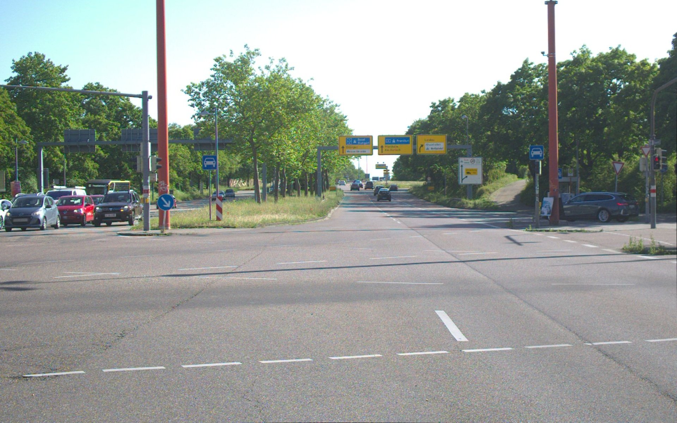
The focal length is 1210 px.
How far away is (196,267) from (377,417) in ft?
53.3

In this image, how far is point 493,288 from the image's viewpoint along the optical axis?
19244 millimetres

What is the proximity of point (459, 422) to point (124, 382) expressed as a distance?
310cm

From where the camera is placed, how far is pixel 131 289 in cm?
1893

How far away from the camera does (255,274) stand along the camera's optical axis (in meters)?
22.0

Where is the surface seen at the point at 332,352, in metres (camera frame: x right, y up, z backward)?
(-0.04, -1.41, -11.76)

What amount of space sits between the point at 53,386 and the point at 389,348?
3.67 m

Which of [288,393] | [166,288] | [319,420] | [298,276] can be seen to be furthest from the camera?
[298,276]

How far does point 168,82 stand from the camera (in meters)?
47.9

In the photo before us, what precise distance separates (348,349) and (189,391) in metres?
2.78

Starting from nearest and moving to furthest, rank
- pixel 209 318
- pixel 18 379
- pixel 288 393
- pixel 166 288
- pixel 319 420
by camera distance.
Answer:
pixel 319 420 < pixel 288 393 < pixel 18 379 < pixel 209 318 < pixel 166 288

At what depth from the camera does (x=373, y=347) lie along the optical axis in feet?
39.9

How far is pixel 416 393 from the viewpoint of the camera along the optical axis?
9409 mm

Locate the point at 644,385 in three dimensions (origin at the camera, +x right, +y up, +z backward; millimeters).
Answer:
(2516, -1445, -9855)

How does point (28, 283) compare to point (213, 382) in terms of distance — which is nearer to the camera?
point (213, 382)

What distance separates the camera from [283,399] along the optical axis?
9.16 m

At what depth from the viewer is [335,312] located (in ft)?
50.8

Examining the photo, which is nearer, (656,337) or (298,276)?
(656,337)

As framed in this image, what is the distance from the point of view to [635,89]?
72.0 m

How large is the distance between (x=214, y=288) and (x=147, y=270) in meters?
4.66

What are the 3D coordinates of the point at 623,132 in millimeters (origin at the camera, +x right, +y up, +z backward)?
(17667, 4550, -74328)

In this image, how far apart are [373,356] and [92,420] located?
3778mm

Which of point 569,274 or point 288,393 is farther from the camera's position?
point 569,274
